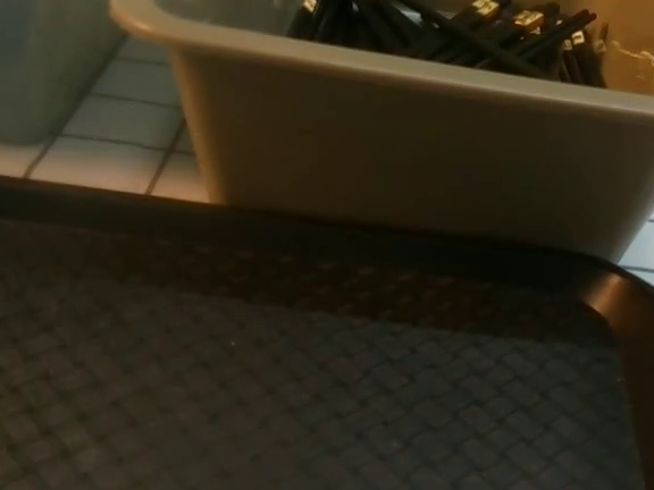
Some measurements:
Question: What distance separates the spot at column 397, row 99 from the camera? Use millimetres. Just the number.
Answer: 342

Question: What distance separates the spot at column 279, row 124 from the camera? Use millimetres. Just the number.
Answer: 362

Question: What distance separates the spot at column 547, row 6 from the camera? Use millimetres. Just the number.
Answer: 572

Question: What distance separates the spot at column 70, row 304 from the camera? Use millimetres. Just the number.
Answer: 359

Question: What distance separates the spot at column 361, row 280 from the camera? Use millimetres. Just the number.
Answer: 377

